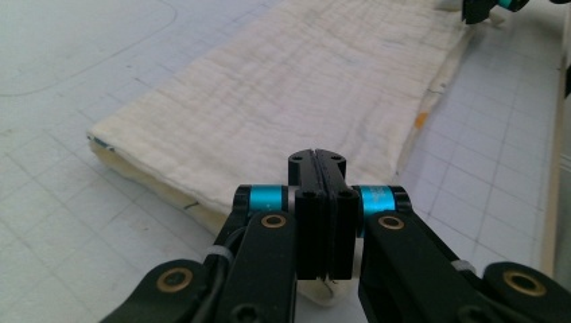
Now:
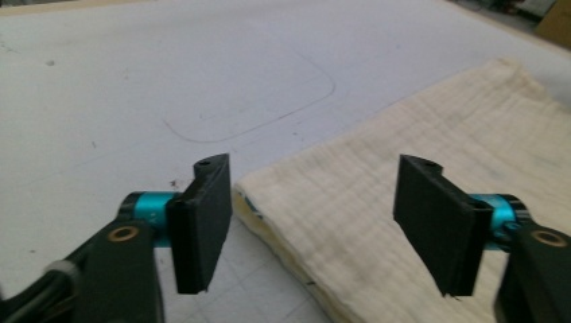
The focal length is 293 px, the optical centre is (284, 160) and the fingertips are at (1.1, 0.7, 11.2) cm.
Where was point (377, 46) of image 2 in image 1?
out of view
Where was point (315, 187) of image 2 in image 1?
[174, 104]
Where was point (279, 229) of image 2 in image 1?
[131, 154]
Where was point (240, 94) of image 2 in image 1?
[67, 41]
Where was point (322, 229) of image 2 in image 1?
[183, 144]
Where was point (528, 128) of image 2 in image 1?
[381, 15]
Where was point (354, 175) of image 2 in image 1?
[216, 81]
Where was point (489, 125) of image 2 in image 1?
[345, 16]
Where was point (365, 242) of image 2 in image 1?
[233, 144]
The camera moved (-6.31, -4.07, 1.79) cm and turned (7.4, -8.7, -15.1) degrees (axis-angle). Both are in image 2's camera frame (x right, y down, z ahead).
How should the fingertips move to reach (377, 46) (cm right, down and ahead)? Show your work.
Same point in image 1: out of view, so can't triangulate
Depth ~ 31.8 cm
Right of the camera ~ 10.2 cm
Down from the camera ~ -12.5 cm
Offset = (right, down, depth) - fingertips = (10.2, -12.5, 31.8) - (1.1, 0.7, 11.2) = (9.1, -13.2, 20.6) cm
Between the fingers? no
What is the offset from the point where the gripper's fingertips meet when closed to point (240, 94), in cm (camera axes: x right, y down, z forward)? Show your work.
Same point in image 1: (67, 41)
Lens distortion: small
Corrected for the turn = (67, 41) rotated by (-7.4, 8.7, 15.1) degrees = (165, 51)
Parallax in x = 165 - 240 = -75 px
Pixels from centre = 165 - 284 = -119 px
Depth = (focal length * move right - pixels from centre * move ahead) / parallax = (293 * (-6.31) - (-119) * 1.79) / (-75) = (-1848.83 - (-213.01)) / (-75) = -1635.82 / (-75) = 21.8 cm
Right of the camera = (x - centre x) * depth / focal length = (240 - 284) * 21.8 / 293 = -3.3 cm
Down from the camera = (y - centre y) * depth / focal length = (94 - 160) * 21.8 / 293 = -4.9 cm
Offset = (right, down, depth) - fingertips = (-3.3, -4.9, 21.8) - (1.1, 0.7, 11.2) = (-4.4, -5.6, 10.6) cm
Between the fingers? no
